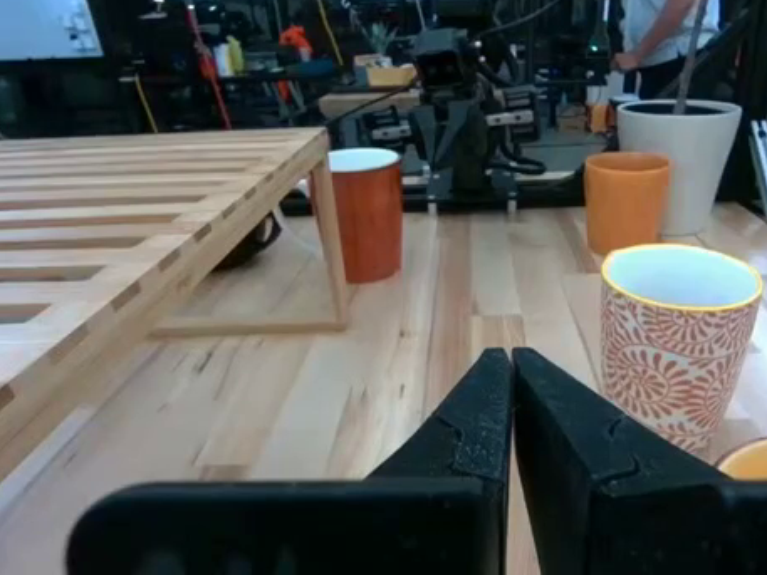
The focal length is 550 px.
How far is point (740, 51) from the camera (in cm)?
72.9
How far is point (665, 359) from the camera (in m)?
0.31
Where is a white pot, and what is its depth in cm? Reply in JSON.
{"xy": [693, 138], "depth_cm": 62.5}
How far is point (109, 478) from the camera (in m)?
0.34
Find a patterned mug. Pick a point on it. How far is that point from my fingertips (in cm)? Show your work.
Where the fingertips would meet: pixel (508, 372), depth ≈ 11.0 cm
Patterned mug: pixel (693, 322), depth ≈ 29.1 cm
Ahead = object depth - fingertip depth = 29.1 - 11.0 = 18.1 cm
Right of the fingertips ≈ 11.7 cm
Down from the fingertips ≈ 0.5 cm
Distance = sqrt(ahead^2 + right^2 + down^2) = sqrt(18.1^2 + 11.7^2 + 0.5^2) = 21.6 cm
